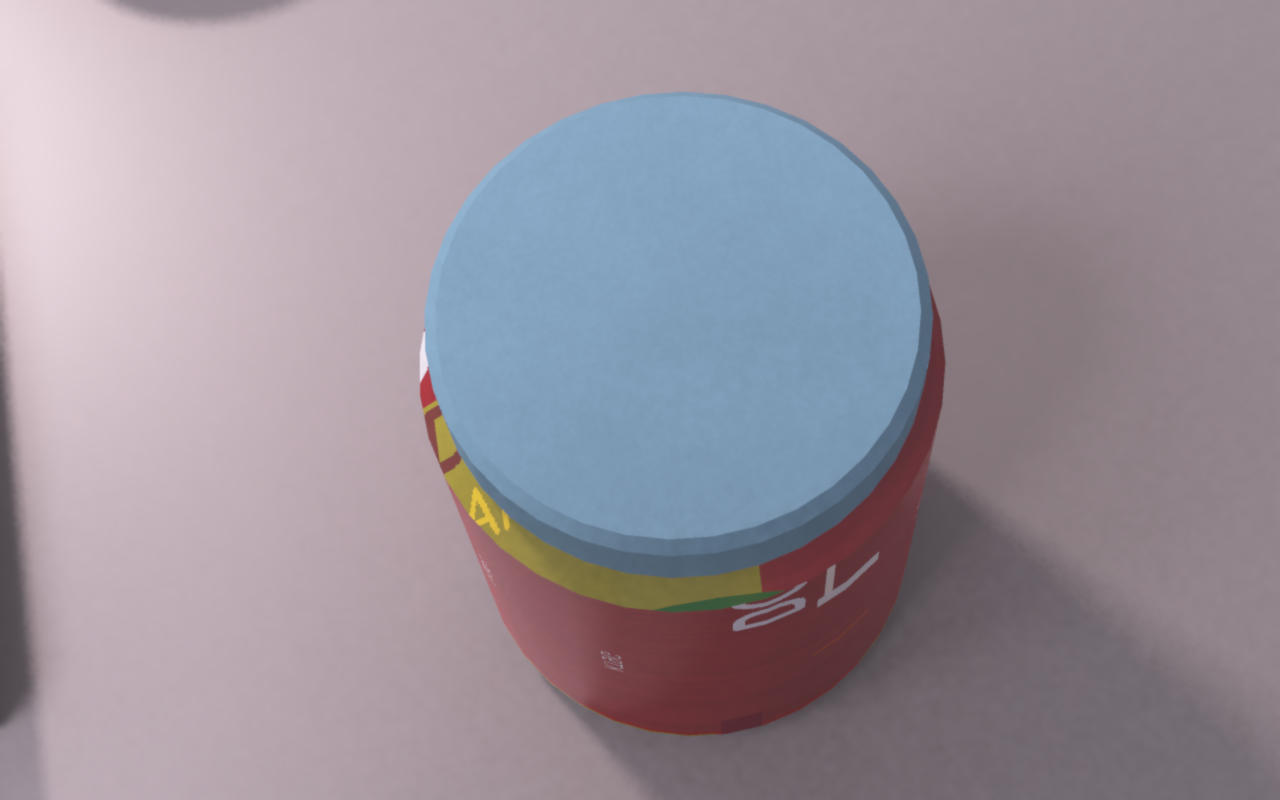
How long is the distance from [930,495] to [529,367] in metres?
0.14

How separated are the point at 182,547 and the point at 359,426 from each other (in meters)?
0.04

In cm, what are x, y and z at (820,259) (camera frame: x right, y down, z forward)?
(2.8, -2.2, 32.4)

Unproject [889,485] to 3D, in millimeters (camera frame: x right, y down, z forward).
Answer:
(40, 14, 328)

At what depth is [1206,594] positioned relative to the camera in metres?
0.42

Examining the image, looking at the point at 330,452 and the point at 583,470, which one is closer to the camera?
the point at 583,470

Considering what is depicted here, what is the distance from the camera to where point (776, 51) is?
1.539ft

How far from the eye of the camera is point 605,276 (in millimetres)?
325

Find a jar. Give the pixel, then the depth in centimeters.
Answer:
[685, 405], 31.6 centimeters

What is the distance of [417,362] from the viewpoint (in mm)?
445

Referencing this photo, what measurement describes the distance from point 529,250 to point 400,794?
0.440 feet

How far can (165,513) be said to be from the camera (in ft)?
1.43

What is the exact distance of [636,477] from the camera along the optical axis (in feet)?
1.02

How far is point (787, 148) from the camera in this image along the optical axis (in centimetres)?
33.2

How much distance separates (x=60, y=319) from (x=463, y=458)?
0.16 m

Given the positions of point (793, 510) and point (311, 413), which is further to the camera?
point (311, 413)

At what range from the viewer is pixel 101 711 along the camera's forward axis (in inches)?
16.51
